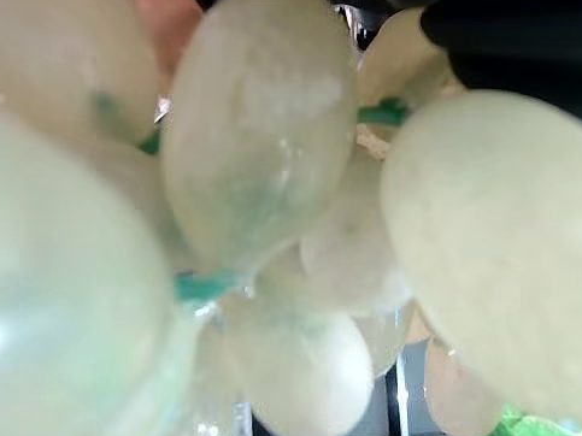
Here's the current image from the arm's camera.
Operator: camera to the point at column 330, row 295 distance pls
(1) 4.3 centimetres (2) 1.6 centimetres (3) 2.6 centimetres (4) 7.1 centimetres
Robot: (4) 7.1 centimetres
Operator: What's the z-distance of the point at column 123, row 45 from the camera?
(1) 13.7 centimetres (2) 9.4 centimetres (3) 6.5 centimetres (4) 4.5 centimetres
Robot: (3) 6.5 centimetres
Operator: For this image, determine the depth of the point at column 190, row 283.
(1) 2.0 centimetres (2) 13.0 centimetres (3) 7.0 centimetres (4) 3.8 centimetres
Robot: (3) 7.0 centimetres
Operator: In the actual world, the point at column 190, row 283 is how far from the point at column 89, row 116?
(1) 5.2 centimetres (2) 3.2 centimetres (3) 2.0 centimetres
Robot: (2) 3.2 centimetres
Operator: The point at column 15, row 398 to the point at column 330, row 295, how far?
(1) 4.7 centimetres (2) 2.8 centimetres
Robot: (1) 4.7 centimetres
